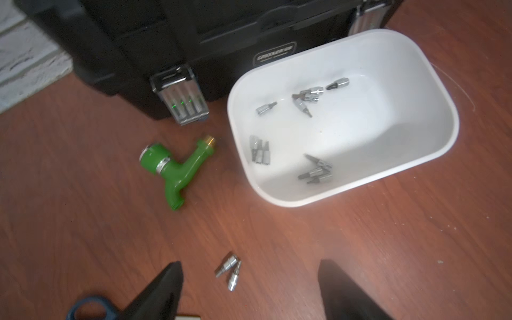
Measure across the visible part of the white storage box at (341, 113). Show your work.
True size ≈ 16.6 cm
Opposite edges: (318, 47), (365, 183)
Size in pixels = √((365 − 318)² + (183 − 47)²) = 144 px
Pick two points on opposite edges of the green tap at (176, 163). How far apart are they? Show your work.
True size ≈ 7.1 cm
Opposite edges: (147, 146), (194, 174)
Size in pixels = √((194 − 147)² + (174 − 146)²) = 55 px
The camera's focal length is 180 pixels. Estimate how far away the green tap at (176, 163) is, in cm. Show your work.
Depth = focal length × true size ÷ size in pixels = 180 × 7.1 ÷ 55 = 23.2 cm
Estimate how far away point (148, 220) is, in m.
0.260
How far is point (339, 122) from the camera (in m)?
0.270
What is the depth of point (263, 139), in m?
0.270
